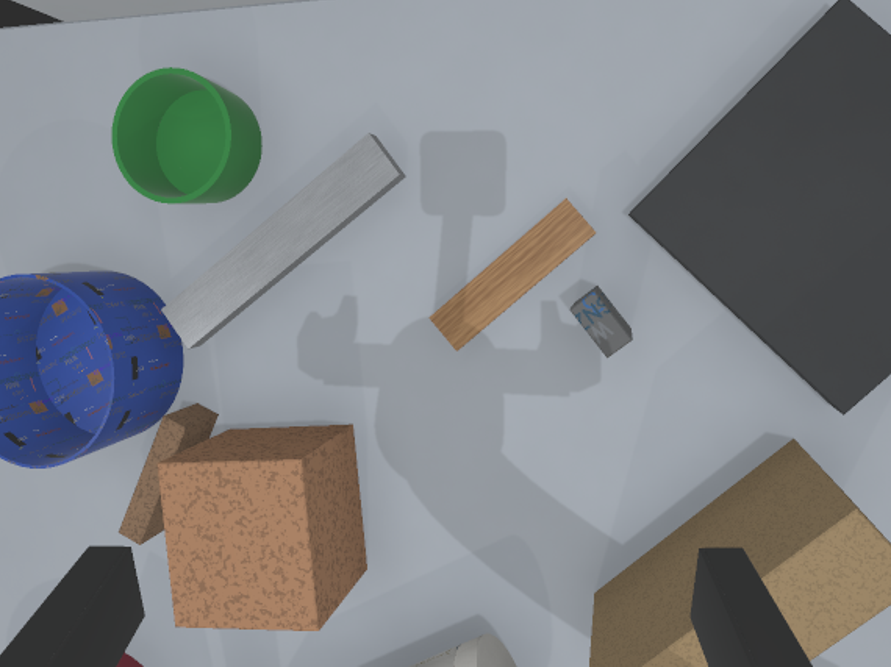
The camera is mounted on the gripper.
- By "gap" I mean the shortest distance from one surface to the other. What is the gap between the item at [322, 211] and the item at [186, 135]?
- 29 millimeters.
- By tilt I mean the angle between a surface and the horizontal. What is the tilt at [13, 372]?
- 90 deg.
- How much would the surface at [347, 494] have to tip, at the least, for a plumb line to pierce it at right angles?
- 90 deg.
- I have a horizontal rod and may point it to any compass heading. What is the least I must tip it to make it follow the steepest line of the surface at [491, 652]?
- 90 deg.
